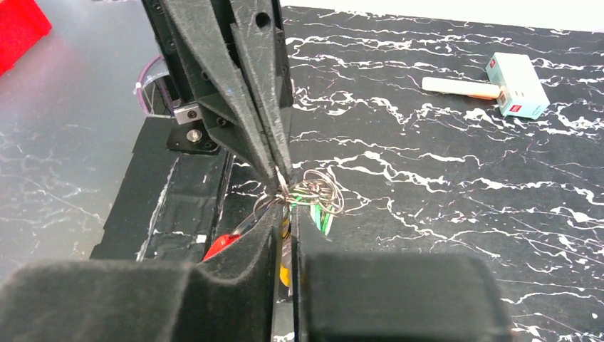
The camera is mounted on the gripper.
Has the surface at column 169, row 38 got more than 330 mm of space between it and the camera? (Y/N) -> N
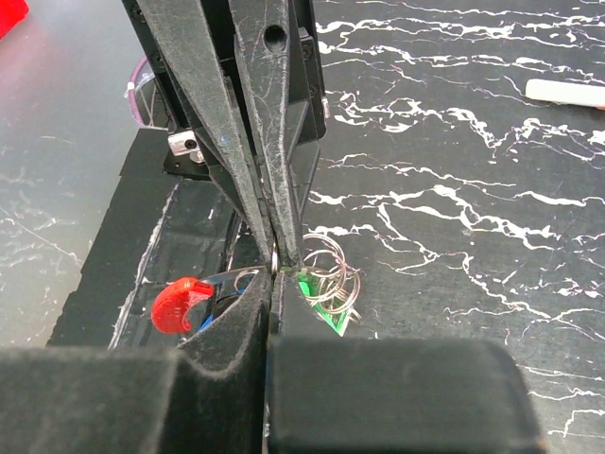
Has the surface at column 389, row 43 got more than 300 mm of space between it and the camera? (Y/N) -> Y
